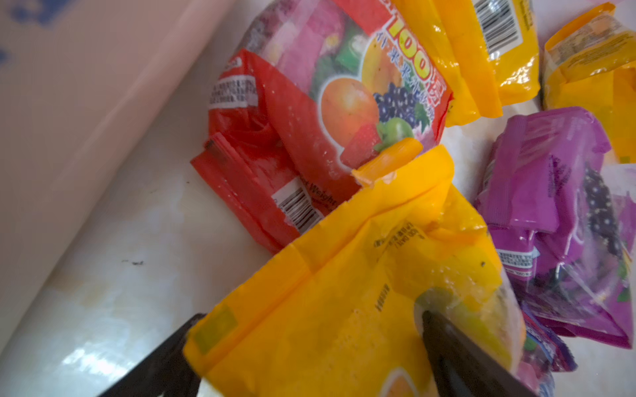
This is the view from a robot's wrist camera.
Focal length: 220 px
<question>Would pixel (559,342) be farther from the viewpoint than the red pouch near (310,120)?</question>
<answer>Yes</answer>
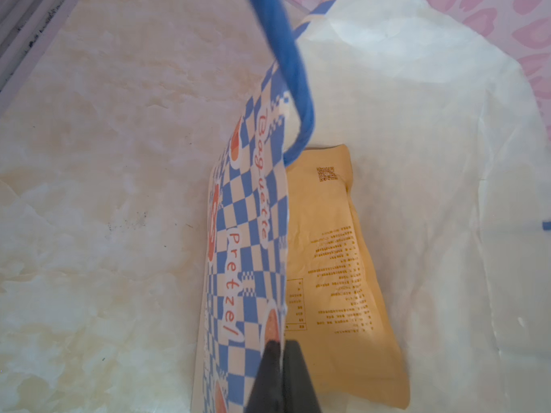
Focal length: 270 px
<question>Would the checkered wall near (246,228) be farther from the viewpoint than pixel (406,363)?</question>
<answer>No</answer>
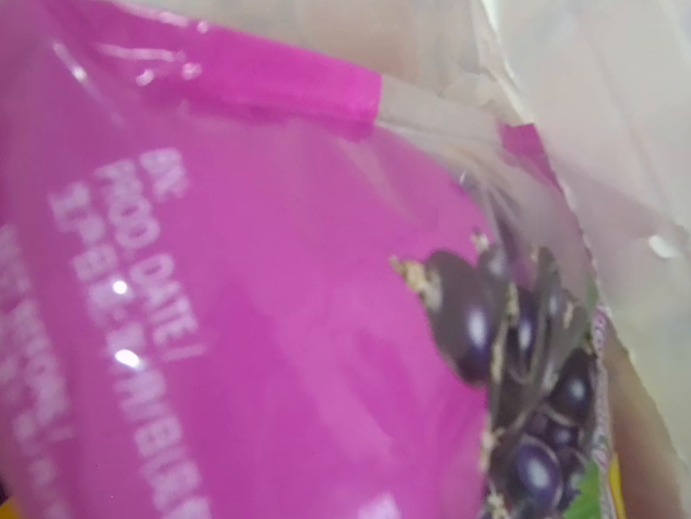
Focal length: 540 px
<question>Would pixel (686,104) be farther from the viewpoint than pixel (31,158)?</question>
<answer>Yes</answer>
